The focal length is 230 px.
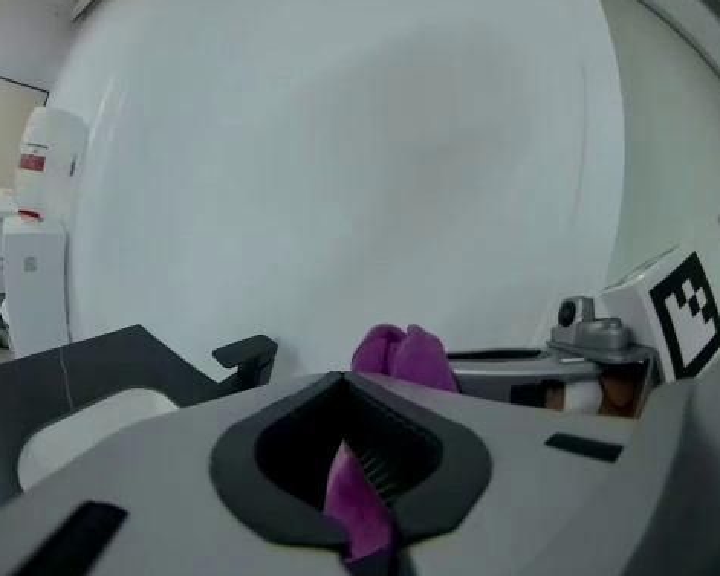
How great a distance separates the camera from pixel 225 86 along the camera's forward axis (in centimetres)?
33.5

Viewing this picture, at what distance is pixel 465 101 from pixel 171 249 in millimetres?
651

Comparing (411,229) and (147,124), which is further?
(147,124)

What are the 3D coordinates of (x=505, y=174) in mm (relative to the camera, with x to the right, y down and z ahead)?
(223, -165, 295)

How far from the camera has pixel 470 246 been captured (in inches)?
12.77

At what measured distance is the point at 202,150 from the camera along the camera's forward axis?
370 mm

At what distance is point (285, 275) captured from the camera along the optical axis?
0.382 metres

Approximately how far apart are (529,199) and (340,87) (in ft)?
1.176

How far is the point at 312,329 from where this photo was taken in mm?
389

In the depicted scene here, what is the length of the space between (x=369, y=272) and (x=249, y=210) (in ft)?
0.797

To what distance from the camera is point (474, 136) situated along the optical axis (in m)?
0.292

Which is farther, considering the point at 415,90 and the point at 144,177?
the point at 144,177

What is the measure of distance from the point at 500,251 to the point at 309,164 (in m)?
0.332

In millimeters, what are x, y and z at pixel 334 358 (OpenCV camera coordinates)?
(-44, 122, 392)

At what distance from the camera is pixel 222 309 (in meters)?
0.419

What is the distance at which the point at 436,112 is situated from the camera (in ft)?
0.962

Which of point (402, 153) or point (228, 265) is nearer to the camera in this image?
point (402, 153)

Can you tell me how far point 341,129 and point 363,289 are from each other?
0.871ft

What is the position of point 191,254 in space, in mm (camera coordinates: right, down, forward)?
(-356, -65, 413)

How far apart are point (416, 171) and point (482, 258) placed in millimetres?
163

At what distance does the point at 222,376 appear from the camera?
0.446 metres
